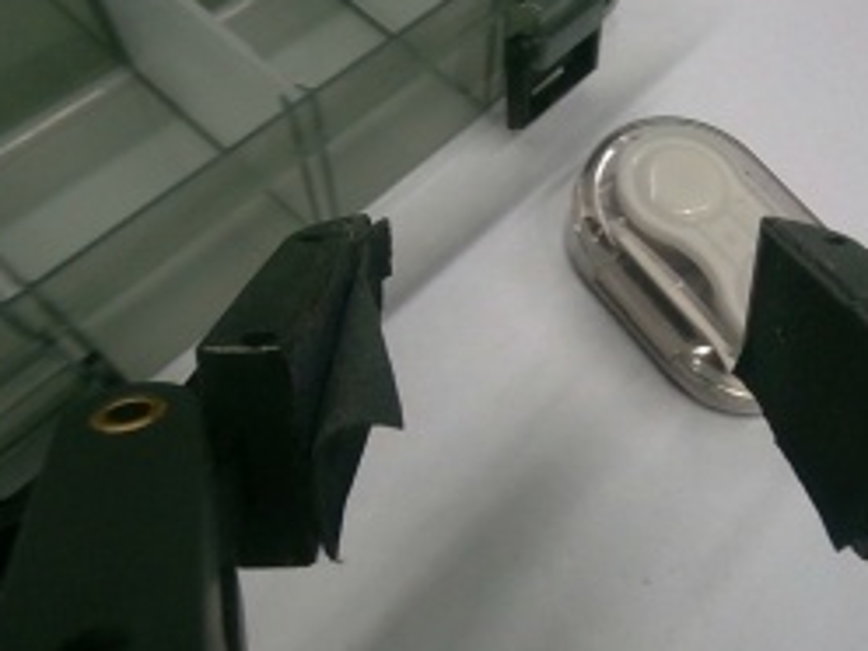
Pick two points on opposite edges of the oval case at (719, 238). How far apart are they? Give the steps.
Real span ~ 4.1 cm
Edge pixels: (631, 327), (774, 184)
Span in pixels = sqrt((774 - 631)**2 + (327 - 184)**2) = 202 px
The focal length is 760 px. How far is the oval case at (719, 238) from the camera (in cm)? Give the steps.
Depth = focal length * real span / span in pixels = 760 * 4.1 / 202 = 15.4 cm
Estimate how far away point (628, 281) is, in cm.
14.6
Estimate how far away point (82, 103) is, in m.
0.16
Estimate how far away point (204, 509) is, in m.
0.06
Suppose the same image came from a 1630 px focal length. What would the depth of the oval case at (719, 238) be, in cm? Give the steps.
Depth = focal length * real span / span in pixels = 1630 * 4.1 / 202 = 33.1 cm
